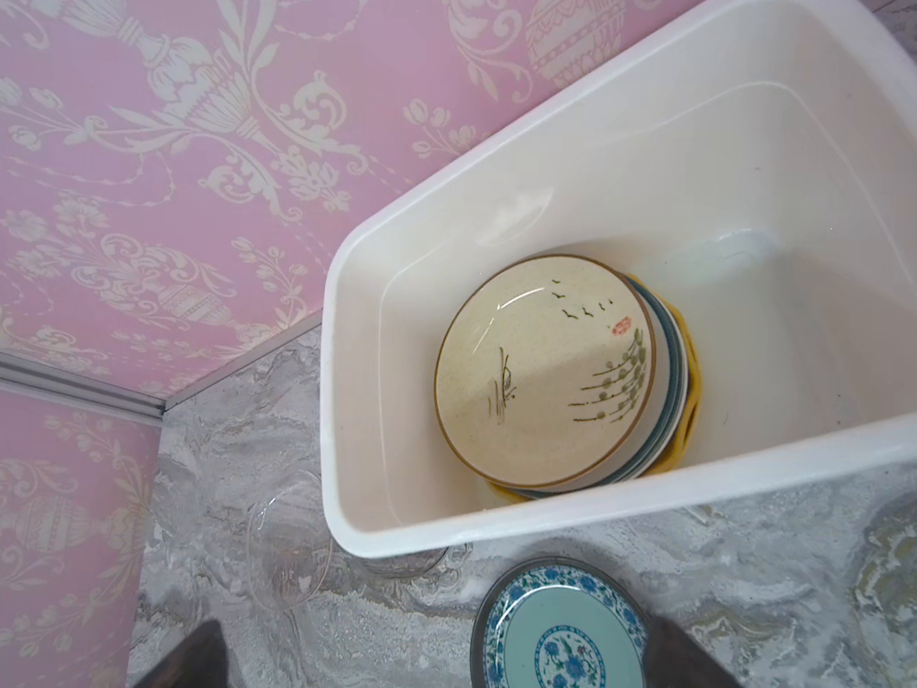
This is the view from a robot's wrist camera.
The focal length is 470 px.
**Question:** Looking down the gripper's axis, how far ahead of the tips is the cream plate at (544, 369) (meters)?
**Answer:** 0.281 m.

**Question:** Please estimate the fingertips' distance from the white plastic bin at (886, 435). (Unit: meters)
**Answer:** 0.172 m.

**Question:** In the tool frame, where vertically is the teal patterned plate at (561, 679) compared with the gripper's line of pointing (meters)?
**Answer:** Down: 0.264 m.

**Question:** How far must the arm move sideways so the gripper is aligned with the cream plate at (544, 369) (meters)?
**Answer:** Right: 0.096 m.

